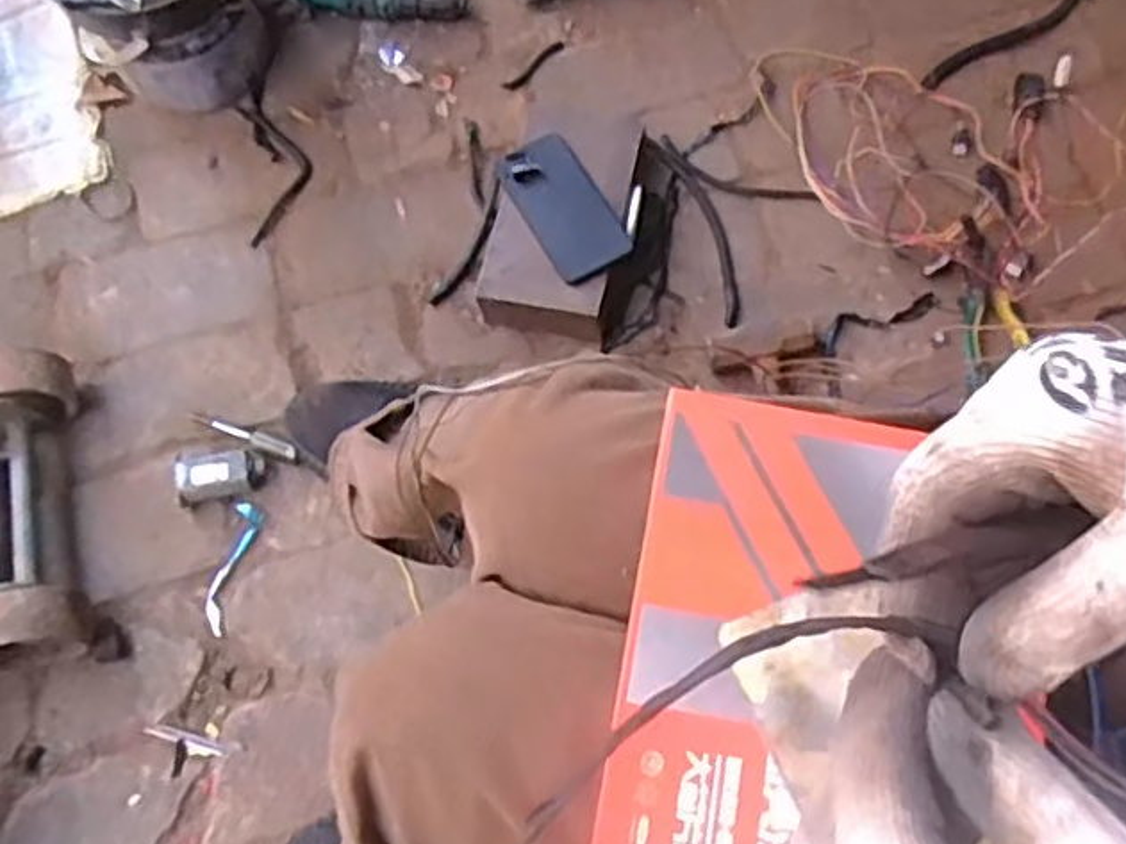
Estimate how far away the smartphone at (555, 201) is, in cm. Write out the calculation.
Edges: (523, 146), (606, 272)
Actual span across the line of sight ~ 14.0 cm
Span in pixels = sqrt((606 - 523)**2 + (272 - 146)**2) = 151 px
Focal length ~ 1030 px
Depth = focal length * actual span / span in pixels = 1030 * 14.0 / 151 = 95.5 cm
